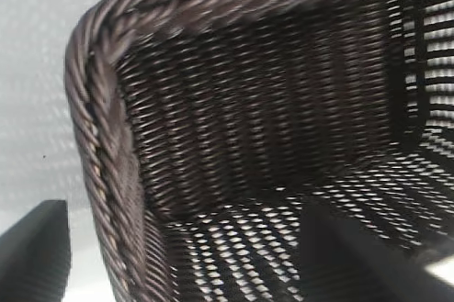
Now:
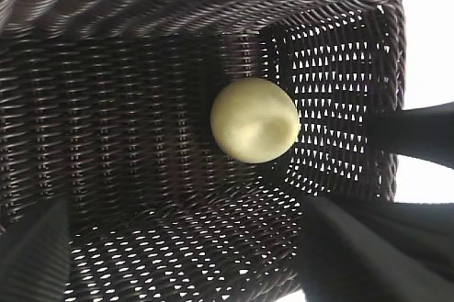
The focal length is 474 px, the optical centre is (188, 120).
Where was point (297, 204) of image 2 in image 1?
[438, 170]
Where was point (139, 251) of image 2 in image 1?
[273, 228]
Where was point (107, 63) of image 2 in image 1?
[225, 53]
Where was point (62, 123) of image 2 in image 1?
[189, 116]
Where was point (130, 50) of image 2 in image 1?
[246, 35]
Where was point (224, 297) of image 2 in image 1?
hidden
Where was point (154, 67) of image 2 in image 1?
[272, 48]
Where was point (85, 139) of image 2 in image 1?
[211, 127]
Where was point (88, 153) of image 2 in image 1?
[215, 140]
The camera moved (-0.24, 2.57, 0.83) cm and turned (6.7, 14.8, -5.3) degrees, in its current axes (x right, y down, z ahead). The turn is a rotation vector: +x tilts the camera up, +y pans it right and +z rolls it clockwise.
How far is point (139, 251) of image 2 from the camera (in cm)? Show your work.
Same point in image 1: (273, 228)
Lens distortion: small
Without the rotation = (273, 228) rotated by (-6.7, -14.8, 5.3) degrees = (137, 289)
Disparity in y = 289 − 251 = 38 px
Pixels from centre = 289 − 120 = 169 px
Depth = (focal length × move down − pixels from centre × move ahead) / disparity = (474 × 2.57 − 169 × 0.83) / 38 = (1218.18 − 140.27) / 38 = 1077.91 / 38 = 28.4 cm
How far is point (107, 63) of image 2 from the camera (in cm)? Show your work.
Same point in image 1: (225, 53)
Lens distortion: small
Without the rotation = (225, 53) rotated by (-6.7, -14.8, 5.3) degrees = (105, 107)
Disparity in y = 107 − 63 = 44 px
Pixels from centre = 107 − 120 = -13 px
Depth = (focal length × move down − pixels from centre × move ahead) / disparity = (474 × 2.57 − (-13) × 0.83) / 44 = (1218.18 − (-10.79)) / 44 = 1228.97 / 44 = 27.9 cm
